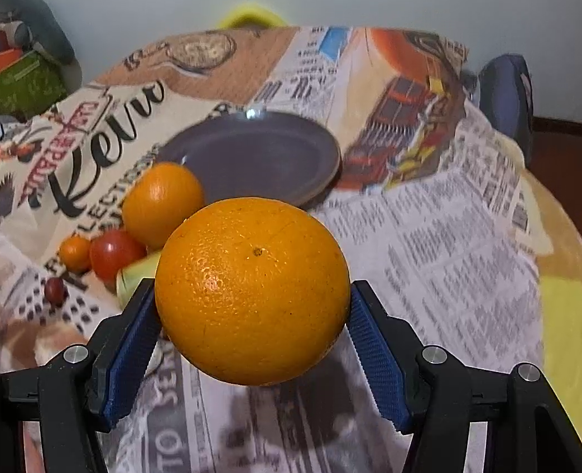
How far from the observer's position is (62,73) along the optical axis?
4.331ft

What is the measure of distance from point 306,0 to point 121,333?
1.381 m

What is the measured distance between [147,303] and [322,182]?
236mm

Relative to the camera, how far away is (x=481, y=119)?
41.8cm

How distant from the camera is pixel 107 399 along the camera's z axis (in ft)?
0.199

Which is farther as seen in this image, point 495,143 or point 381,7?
point 381,7

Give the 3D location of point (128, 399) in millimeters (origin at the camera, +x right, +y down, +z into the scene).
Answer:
(-38, 41, 70)

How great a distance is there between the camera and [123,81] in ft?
1.662

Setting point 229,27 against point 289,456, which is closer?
point 289,456

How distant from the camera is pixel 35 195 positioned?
1.029ft

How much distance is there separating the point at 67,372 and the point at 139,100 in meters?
0.471

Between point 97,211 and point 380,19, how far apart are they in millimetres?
1282

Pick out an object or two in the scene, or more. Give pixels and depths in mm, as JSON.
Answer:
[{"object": "counter", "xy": [458, 223], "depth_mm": 277}, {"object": "large orange", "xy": [253, 291], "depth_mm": 89}, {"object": "tomato", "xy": [115, 257], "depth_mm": 234}, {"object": "small mandarin", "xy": [76, 252], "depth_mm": 257}, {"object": "tiny dark red fruit", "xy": [54, 290], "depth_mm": 237}, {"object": "empty purple plate", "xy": [263, 162], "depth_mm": 353}]

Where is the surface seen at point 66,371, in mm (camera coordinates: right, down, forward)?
(-49, 32, 61)

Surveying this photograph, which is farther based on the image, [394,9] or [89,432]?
[394,9]

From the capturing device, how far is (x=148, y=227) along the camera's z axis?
229mm

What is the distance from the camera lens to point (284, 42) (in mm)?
567

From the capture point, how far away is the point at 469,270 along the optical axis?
0.249 m
